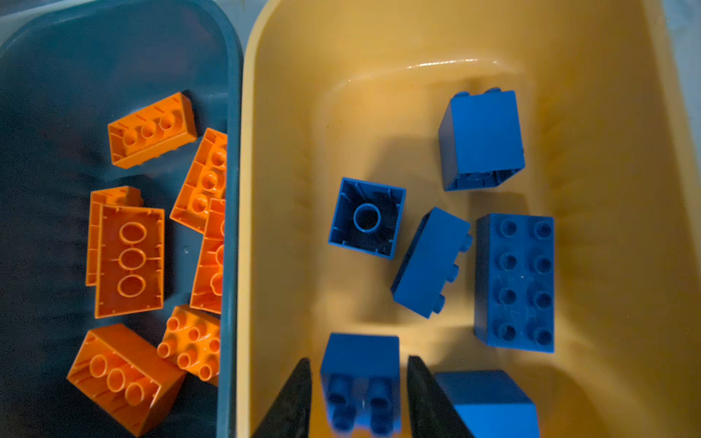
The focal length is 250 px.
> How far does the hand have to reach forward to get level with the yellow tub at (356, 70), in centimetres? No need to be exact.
13 cm
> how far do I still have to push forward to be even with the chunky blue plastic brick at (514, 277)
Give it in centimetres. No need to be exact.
4 cm
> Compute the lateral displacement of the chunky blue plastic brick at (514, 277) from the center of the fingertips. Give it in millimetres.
82 mm right
